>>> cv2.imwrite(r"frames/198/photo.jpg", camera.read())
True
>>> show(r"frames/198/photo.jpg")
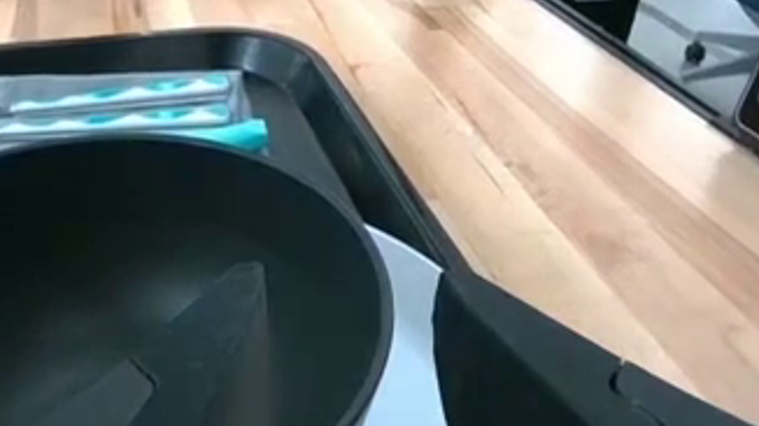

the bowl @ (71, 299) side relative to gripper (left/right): left
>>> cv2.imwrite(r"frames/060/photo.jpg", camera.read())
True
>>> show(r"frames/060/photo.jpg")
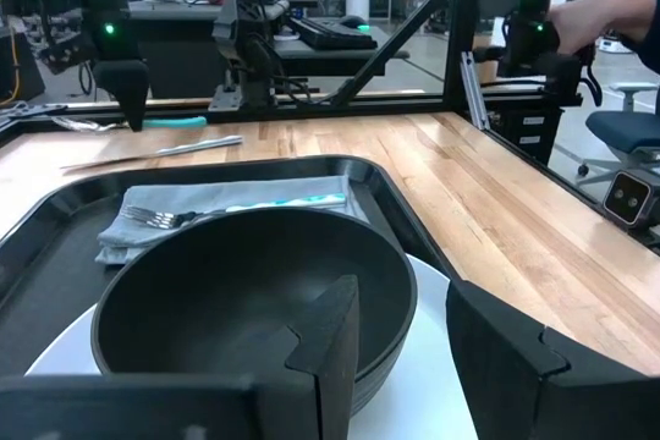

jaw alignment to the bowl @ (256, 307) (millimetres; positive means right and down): (-85, +87)
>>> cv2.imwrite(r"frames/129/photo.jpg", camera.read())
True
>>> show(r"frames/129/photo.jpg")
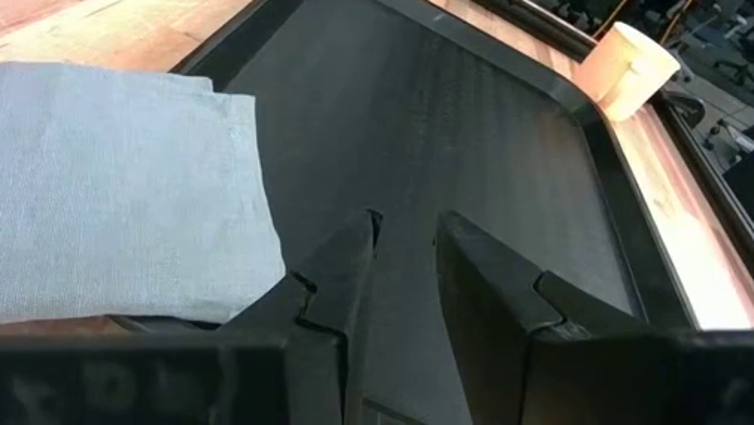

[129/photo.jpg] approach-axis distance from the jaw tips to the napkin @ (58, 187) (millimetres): 73
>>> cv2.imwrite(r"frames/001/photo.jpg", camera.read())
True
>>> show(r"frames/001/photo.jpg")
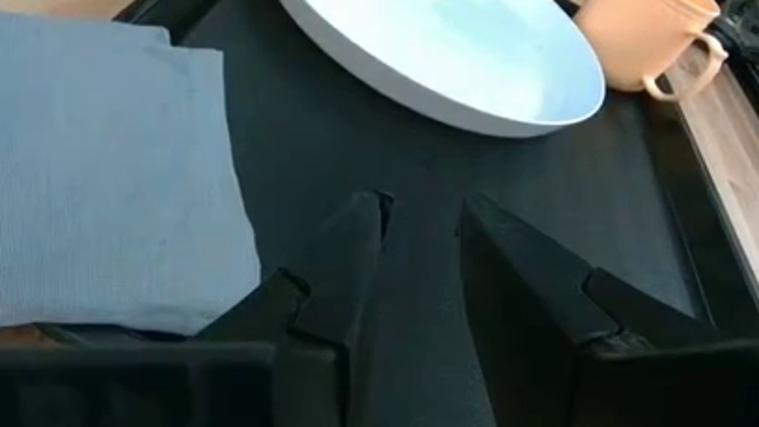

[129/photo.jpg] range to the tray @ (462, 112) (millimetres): 413
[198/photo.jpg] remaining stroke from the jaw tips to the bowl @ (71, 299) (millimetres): 136
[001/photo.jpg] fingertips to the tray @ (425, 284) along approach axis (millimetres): 116
